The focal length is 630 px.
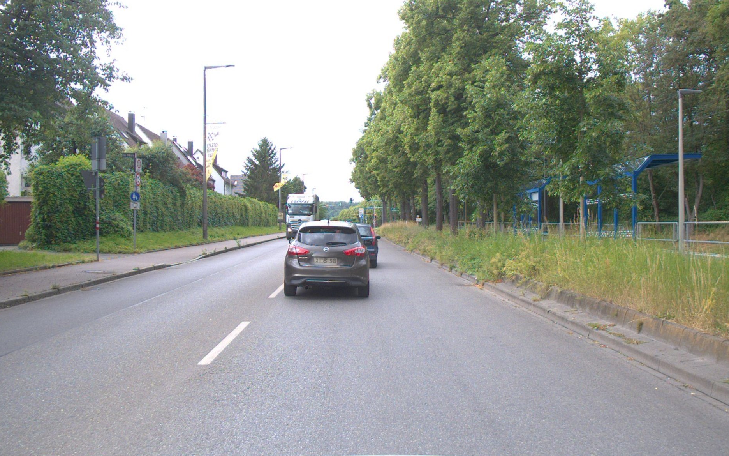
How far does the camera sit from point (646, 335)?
8078mm

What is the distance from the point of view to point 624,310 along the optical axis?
8921 millimetres

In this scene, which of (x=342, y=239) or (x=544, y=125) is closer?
(x=342, y=239)

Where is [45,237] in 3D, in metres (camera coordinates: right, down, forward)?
(-13.84, 0.42, 27.42)

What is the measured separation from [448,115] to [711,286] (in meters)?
24.2

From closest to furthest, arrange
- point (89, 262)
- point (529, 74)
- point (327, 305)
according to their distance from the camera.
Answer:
point (327, 305), point (529, 74), point (89, 262)

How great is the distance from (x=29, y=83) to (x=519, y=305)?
40.6 ft

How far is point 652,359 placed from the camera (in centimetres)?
717

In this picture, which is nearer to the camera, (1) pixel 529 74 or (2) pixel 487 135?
(1) pixel 529 74

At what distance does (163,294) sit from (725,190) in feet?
112

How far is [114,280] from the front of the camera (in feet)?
57.0

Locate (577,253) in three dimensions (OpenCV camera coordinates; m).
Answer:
(4.21, 0.48, 12.40)

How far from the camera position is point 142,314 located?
10.8 meters

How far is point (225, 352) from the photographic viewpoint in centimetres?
752

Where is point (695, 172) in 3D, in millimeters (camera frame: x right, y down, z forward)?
(18932, -3037, 35769)

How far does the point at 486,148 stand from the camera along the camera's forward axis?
74.5 ft

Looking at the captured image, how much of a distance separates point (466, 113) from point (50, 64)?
60.1 feet

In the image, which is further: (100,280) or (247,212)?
(247,212)

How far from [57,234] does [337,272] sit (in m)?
19.9

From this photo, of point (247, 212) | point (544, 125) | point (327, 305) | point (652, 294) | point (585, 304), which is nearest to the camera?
point (652, 294)

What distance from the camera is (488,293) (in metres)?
14.2

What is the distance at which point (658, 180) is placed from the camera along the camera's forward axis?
4198 centimetres

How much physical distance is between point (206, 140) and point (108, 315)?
3182cm
